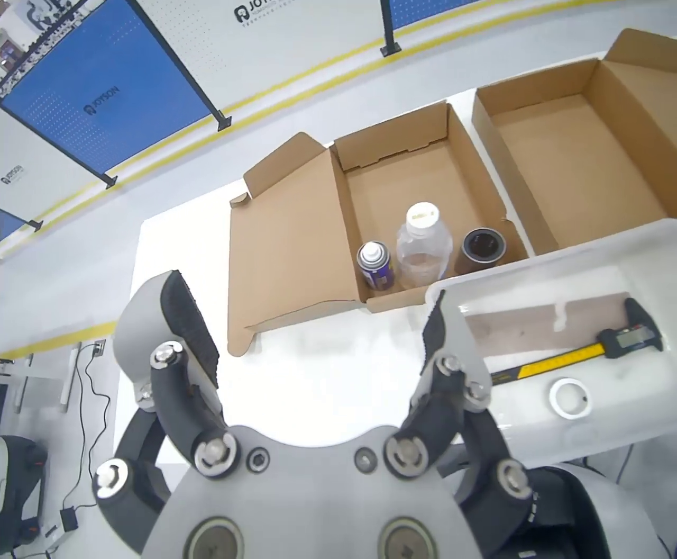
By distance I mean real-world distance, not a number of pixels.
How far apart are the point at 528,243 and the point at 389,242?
0.206 meters

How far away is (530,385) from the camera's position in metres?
0.310

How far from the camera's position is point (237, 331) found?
0.468 meters

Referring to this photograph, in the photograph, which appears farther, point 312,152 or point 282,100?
point 282,100

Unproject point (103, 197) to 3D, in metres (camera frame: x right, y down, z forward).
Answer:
(-2.209, -0.861, 2.474)

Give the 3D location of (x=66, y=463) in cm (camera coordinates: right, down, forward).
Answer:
(-162.0, 116.0, 144.4)

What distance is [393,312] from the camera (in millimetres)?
397

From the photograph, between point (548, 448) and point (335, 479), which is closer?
point (335, 479)

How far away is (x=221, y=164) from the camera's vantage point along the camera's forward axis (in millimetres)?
2023

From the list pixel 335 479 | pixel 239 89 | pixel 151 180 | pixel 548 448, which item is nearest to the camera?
pixel 335 479

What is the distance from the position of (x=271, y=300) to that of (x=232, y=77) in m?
2.341

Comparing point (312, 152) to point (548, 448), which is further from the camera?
point (312, 152)

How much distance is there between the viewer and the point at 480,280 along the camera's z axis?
0.973 feet

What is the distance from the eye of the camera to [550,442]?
285 millimetres

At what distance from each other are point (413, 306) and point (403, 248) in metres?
0.138

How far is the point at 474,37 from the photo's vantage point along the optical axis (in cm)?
163.4

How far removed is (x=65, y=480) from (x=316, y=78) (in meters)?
3.382

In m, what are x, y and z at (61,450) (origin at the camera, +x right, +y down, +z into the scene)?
(-1.706, 1.112, 1.494)

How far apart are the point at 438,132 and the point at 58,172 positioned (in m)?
3.622

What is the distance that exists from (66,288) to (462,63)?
3.559 meters

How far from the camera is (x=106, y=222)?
2.269 meters

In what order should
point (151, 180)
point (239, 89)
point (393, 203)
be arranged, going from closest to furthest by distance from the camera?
point (393, 203) → point (239, 89) → point (151, 180)

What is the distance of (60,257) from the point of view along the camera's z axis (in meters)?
2.342
